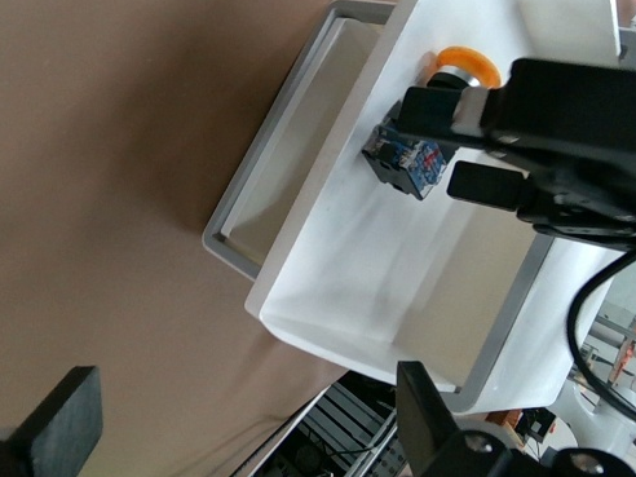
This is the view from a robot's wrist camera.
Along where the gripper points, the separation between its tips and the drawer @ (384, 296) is 20 centimeters.
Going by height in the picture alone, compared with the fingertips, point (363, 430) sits lower.
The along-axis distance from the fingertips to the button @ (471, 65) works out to 14 centimeters.
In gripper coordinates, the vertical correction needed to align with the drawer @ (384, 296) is 4 centimeters down.
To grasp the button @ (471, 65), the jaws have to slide right.
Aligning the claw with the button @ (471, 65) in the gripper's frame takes 12 centimeters right and 12 centimeters up.
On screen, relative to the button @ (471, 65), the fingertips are lower.
